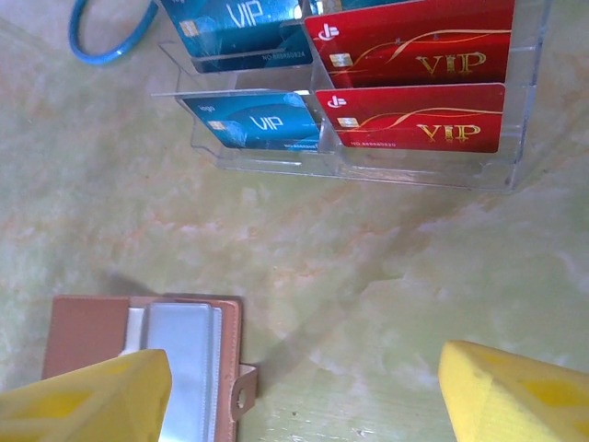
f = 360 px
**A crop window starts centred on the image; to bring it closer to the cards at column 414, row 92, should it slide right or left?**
Right.

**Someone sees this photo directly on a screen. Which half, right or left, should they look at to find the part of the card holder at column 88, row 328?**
Left.

